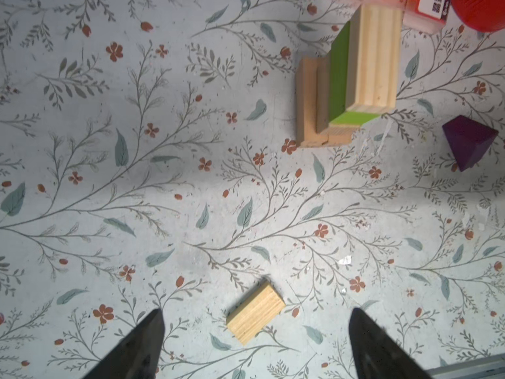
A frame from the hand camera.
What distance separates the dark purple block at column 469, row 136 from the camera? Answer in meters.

I'd estimate 0.243 m.

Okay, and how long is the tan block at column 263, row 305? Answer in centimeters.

Maybe 5.9 cm.

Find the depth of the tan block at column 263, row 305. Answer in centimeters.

The tan block at column 263, row 305 sits about 23.3 cm away.

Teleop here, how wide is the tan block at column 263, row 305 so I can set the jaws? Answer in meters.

About 0.033 m.

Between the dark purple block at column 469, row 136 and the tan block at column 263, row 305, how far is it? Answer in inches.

About 11.2 in, straight-line.

